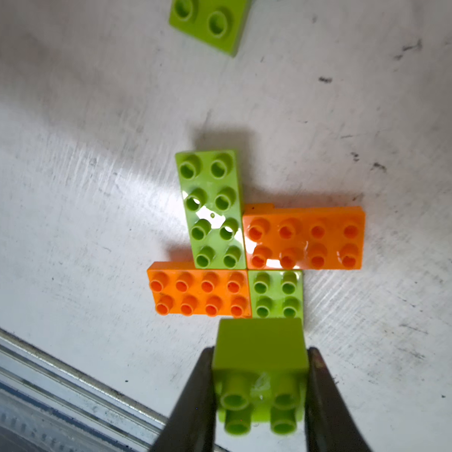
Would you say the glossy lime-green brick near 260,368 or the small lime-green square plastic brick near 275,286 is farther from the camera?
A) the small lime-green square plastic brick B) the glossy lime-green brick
A
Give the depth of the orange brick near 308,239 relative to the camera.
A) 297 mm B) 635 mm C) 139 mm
C
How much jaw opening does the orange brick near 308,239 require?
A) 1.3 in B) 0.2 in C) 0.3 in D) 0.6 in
A
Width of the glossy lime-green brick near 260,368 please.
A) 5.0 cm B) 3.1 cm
B
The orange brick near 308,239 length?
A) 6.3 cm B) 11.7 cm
A
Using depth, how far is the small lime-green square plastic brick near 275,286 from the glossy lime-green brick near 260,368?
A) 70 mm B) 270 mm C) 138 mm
A
